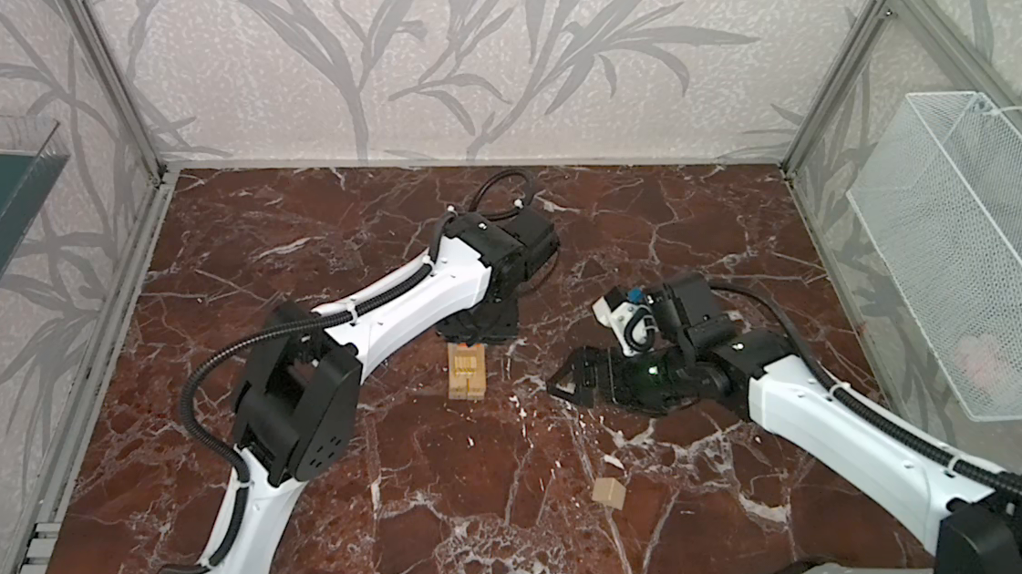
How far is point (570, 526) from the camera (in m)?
0.84
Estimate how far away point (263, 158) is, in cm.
127.4
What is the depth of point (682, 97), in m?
1.19
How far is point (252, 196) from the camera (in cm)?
120.4
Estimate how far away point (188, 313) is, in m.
1.05
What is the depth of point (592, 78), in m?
1.15
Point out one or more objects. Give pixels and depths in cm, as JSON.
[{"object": "small wood cube", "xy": [609, 490], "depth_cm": 85.0}]
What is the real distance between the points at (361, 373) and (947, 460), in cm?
42.3
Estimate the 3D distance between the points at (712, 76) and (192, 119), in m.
0.92
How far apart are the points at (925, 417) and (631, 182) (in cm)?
56.2
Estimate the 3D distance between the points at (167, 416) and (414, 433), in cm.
34.6
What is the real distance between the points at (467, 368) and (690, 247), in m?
0.46
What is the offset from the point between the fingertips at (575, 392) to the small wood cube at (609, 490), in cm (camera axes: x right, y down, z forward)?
4.4, 12.7, 0.7
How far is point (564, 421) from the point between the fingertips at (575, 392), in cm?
10.4
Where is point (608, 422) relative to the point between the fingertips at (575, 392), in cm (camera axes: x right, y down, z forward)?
6.2, 6.3, 8.4
